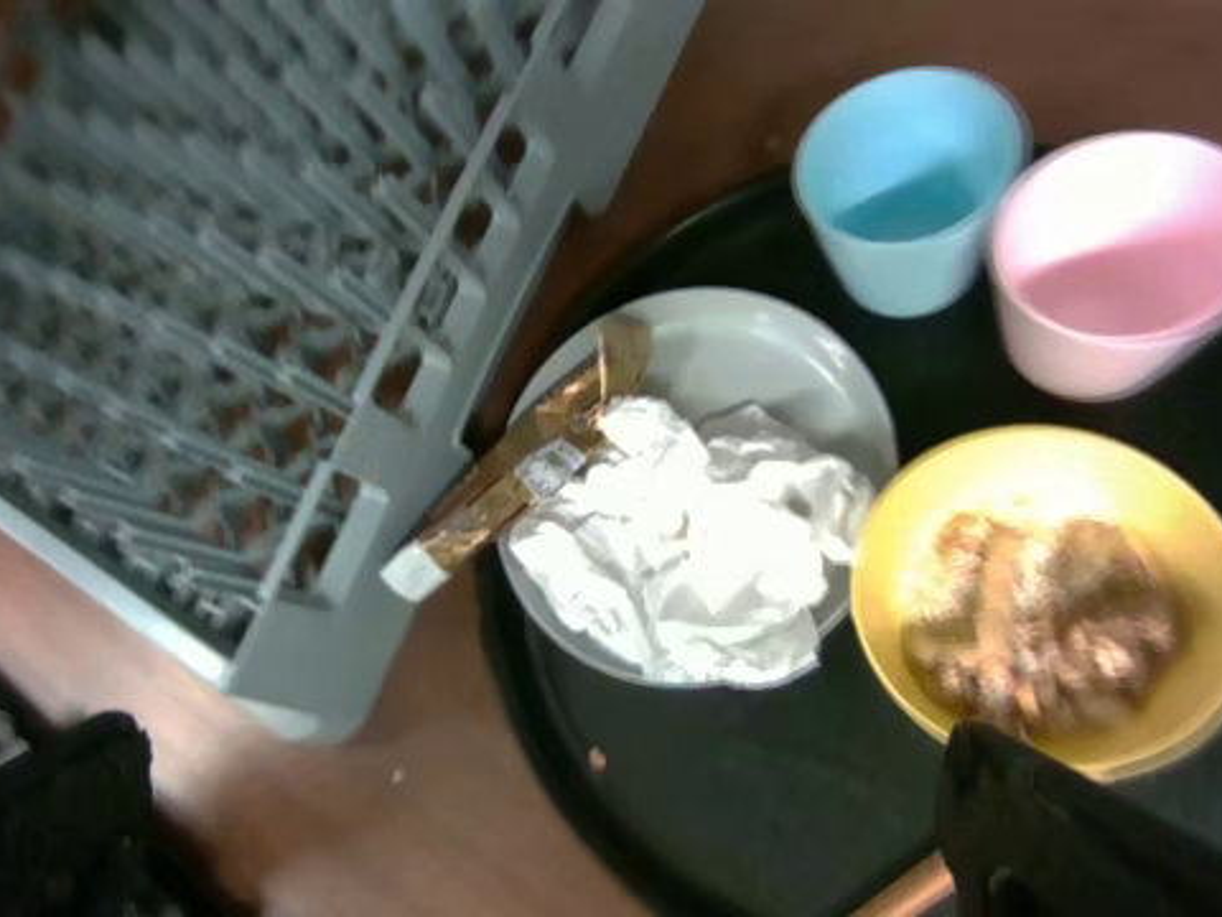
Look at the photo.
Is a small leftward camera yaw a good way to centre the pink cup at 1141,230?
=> no
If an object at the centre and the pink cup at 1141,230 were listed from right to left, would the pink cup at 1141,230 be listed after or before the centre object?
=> before
